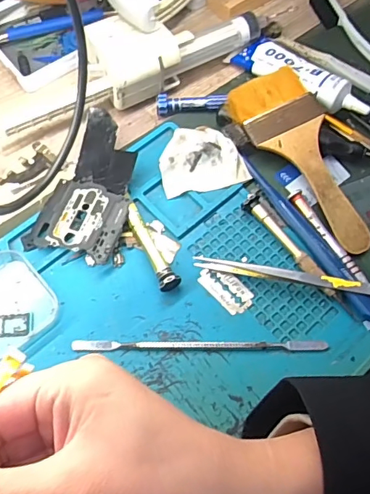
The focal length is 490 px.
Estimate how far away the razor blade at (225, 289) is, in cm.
35.1
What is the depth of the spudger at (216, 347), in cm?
33.0
